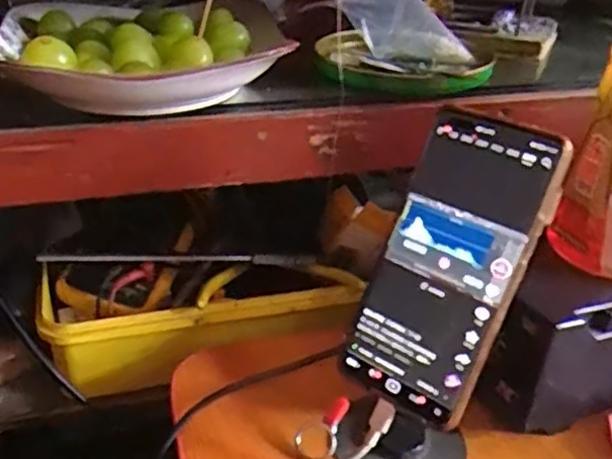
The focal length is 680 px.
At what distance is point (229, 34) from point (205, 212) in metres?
0.185

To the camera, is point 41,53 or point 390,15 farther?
point 390,15

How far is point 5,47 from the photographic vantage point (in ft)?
1.457

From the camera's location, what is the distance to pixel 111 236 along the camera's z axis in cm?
59.7

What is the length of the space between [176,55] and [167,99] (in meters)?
0.044

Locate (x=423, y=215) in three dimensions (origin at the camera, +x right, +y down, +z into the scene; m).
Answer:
(0.065, -0.008, 0.383)

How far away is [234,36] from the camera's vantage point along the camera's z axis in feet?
1.554

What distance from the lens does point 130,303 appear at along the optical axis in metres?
0.563

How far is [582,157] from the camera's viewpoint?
44.1 centimetres

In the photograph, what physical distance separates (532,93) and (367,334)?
8.97 inches

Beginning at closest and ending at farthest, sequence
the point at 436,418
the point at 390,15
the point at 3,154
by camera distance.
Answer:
the point at 436,418 < the point at 3,154 < the point at 390,15

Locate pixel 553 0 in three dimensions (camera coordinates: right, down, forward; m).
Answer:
(0.265, -0.246, 0.743)

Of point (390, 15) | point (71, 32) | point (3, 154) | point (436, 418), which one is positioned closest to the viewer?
point (436, 418)

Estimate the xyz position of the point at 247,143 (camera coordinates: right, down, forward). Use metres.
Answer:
(-0.039, -0.057, 0.445)

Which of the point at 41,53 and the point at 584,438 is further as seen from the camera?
the point at 584,438

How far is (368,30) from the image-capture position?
536 millimetres

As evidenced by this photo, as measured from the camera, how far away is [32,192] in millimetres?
412

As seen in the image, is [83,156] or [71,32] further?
[71,32]

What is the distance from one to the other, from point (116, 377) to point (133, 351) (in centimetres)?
3.0

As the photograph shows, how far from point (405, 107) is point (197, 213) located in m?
0.226

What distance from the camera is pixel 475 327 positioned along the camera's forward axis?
0.362m

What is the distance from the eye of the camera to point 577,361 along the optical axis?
1.360 feet
